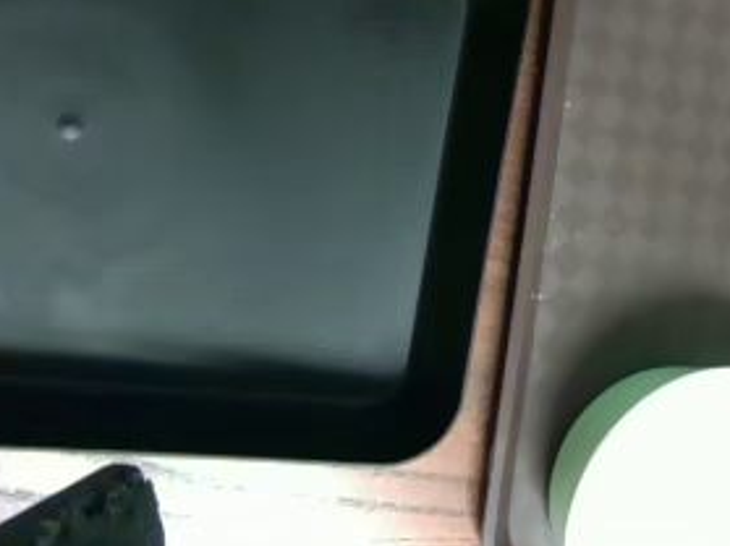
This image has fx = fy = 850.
[request] Compute the depth of the surface at [344, 395] in camera coordinates. In centimeters, please. No need to be exact.
[reply] The distance from the camera to the surface at [344, 395] is 32 cm.
[request] Please tell me the depth of the surface at [692, 105] as seen from the camera. In centimeters, please. No need to be exact.
[reply] Judging by eye, the surface at [692, 105] is 33 cm from the camera.
[request] How long would a straight line from the surface at [189, 32] to the surface at [346, 421] be in centimeters? No need to be exact.
[reply] Taking depth into account, the surface at [189, 32] and the surface at [346, 421] are 14 cm apart.
